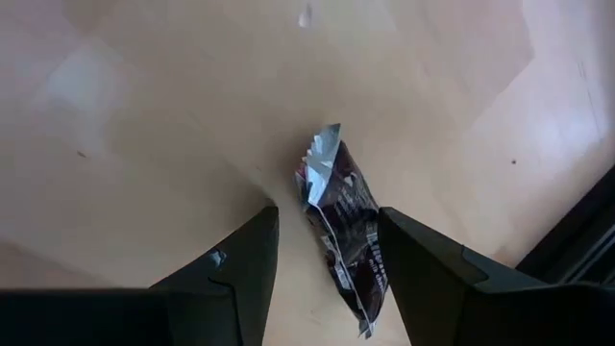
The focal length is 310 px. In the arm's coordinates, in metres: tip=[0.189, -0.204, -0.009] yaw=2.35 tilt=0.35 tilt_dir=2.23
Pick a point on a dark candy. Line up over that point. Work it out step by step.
Dark candy: pixel (341, 231)
Spot straight below the gripper: (336, 223)
Gap right in the image ≈ -0.001 m
Gap up in the image ≈ 0.002 m
Image right, in the arm's axes = (cos(yaw), sin(yaw)) = (cos(2.35), sin(2.35)) = (-0.703, 0.711)
Image up, in the arm's axes = (-sin(yaw), cos(yaw)) = (-0.711, -0.703)
Move = gap right × image right + gap up × image up = -0.001 × (-0.703, 0.711) + 0.002 × (-0.711, -0.703) = (-0.001, -0.002) m
Target = tip + move = (0.189, -0.204) + (-0.001, -0.002) = (0.188, -0.206) m
Length of the move = √((-0.001)² + (-0.002)²) = 0.002 m
Lined up to begin with (within 0.02 m)? 0.002 < 0.02, so yes
